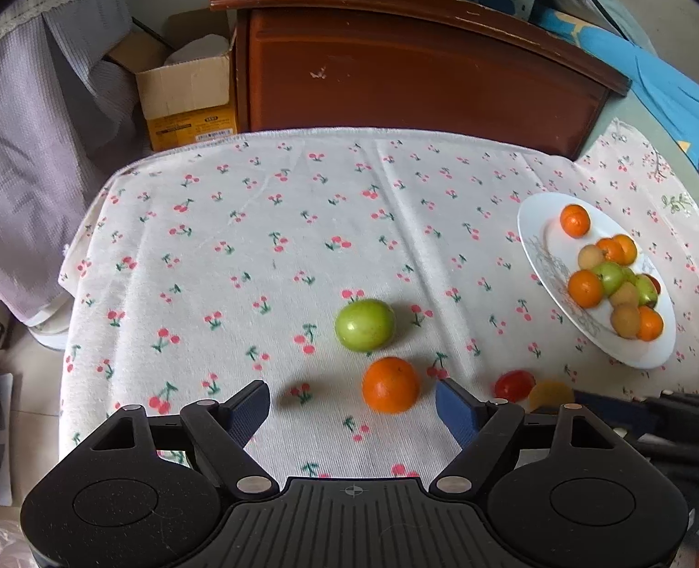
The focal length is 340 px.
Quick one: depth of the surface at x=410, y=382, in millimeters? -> Approximately 158 mm.
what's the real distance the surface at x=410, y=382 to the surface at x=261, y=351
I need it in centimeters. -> Approximately 8.2 cm.
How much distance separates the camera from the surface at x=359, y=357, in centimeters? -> Approximately 18.6 cm.
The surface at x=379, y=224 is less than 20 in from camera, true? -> Yes.
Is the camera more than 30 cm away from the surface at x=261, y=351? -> No.
